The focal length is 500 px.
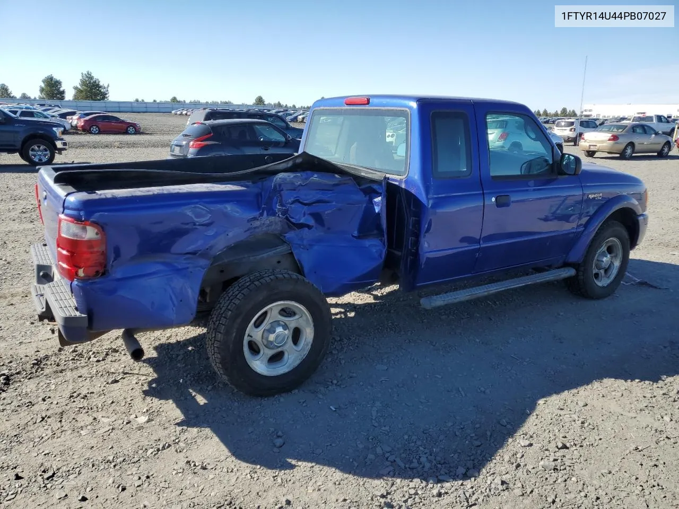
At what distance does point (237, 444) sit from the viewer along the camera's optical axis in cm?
299

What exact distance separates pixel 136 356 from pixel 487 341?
2.90m

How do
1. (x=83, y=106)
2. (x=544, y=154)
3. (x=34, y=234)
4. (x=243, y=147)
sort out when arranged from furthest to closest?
(x=83, y=106)
(x=243, y=147)
(x=34, y=234)
(x=544, y=154)

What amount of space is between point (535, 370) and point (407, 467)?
5.33 feet

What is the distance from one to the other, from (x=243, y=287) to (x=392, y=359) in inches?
58.0

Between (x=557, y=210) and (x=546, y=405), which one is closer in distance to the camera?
(x=546, y=405)

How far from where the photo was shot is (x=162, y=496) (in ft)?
8.45

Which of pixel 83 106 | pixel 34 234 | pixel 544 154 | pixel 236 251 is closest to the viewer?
pixel 236 251

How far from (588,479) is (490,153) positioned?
2591mm

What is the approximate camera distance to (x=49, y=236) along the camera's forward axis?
3.38 m

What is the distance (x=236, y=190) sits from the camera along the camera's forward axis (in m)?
3.18

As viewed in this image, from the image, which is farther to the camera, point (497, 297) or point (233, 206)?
point (497, 297)

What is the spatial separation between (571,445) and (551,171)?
2.61 m

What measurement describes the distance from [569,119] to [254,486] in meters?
30.1

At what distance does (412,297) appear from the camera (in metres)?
5.21

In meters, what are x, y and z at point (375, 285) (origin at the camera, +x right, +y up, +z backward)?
(0.30, -0.26, -4.17)

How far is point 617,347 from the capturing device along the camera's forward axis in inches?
173

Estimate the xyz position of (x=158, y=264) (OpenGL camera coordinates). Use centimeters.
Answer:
(-106, -6, -295)

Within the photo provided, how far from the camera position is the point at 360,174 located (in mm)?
4020

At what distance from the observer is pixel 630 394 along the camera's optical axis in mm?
3664

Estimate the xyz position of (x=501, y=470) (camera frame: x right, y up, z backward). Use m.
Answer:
(0.92, -1.22, -2.85)

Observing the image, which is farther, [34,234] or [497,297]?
[34,234]

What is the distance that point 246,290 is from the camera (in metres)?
3.19
